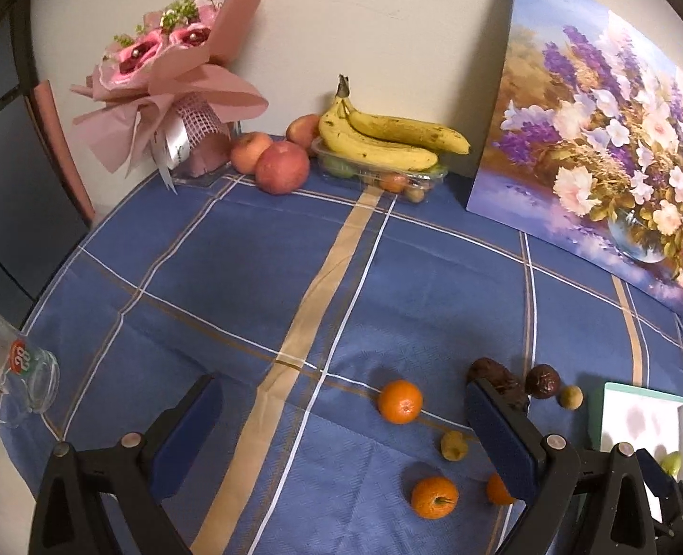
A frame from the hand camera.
Measure how much further back the surface at (484, 189) is relative to the surface at (384, 363). From the camera, the surface at (484, 189) is more distant than the surface at (384, 363) by 10.9 cm.
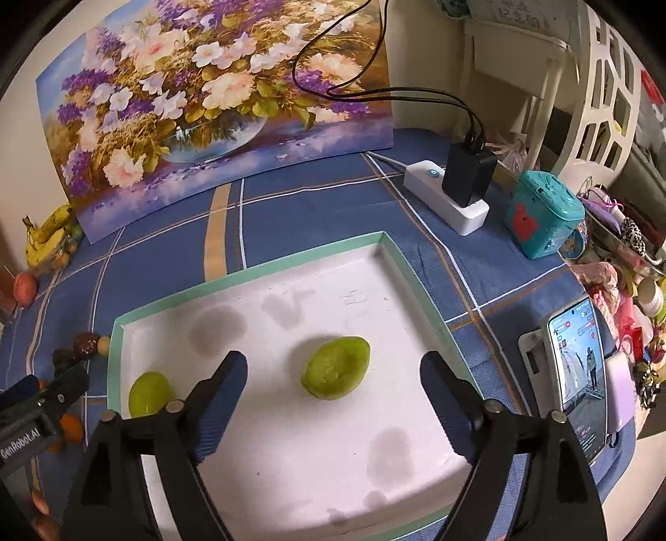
Measure how much further back the surface at (360, 355) is relative to the surface at (460, 405). From the camera, the surface at (360, 355) is more distant than the surface at (460, 405) by 9.6 cm.
